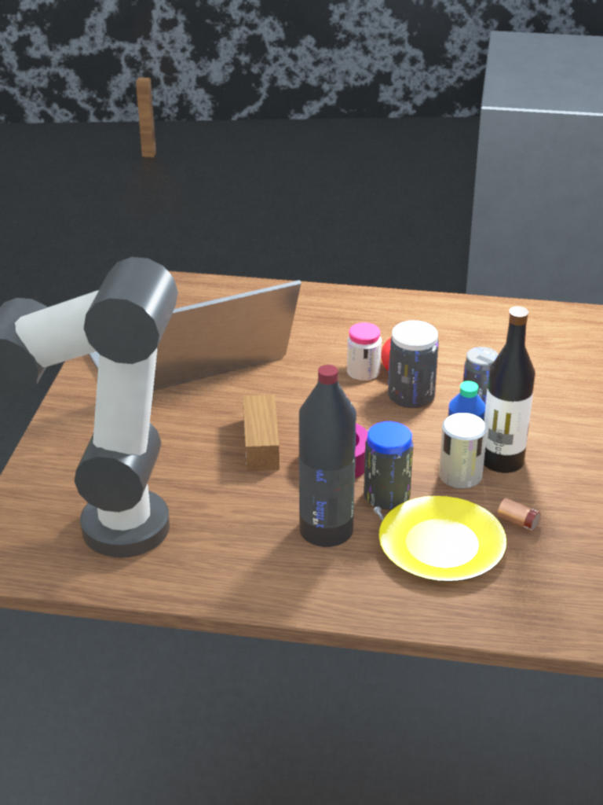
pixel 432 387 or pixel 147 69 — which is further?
pixel 147 69

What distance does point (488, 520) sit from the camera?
2066 millimetres

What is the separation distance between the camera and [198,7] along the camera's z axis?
5244 millimetres

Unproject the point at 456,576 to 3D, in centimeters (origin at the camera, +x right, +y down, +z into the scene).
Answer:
(23.8, 26.7, 195.6)

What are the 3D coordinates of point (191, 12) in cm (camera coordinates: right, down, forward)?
(-45.2, -161.0, 525.5)

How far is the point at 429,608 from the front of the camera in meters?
1.92

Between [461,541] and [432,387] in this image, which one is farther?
[432,387]

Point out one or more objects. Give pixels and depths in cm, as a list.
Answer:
- bottle (509,399): 210.0 cm

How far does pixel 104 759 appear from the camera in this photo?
2723 mm

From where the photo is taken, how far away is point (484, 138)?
10.928 ft

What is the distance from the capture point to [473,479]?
2143 mm

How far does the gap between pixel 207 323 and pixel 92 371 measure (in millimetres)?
294

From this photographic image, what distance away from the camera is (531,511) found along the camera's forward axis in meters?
2.06

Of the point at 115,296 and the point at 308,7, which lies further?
the point at 308,7

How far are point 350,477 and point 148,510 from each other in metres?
0.33

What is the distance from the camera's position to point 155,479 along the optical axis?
2.18 metres

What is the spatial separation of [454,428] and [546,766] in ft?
3.20

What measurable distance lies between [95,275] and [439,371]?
224.1 centimetres
